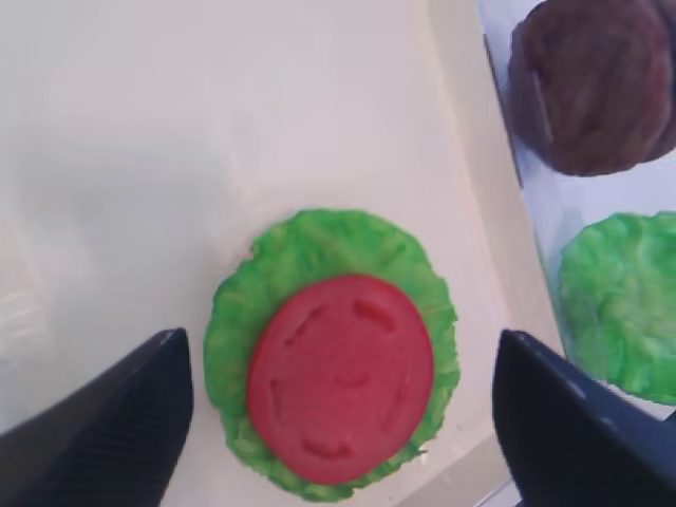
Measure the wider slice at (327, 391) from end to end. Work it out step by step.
True size ≈ 7.9 cm
Opposite edges: (271, 448), (414, 305)
Size in the image = √((414 - 271)² + (448 - 305)²) = 202 px
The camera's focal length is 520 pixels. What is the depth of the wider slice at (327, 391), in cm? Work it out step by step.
Distance = focal length · true size / size in the image = 520 · 7.9 / 202 = 20.3 cm
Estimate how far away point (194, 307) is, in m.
0.213
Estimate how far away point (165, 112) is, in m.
0.210
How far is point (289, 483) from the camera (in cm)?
20.8
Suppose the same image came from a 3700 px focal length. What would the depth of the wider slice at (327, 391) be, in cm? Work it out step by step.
Distance = focal length · true size / size in the image = 3700 · 7.9 / 202 = 144.7 cm
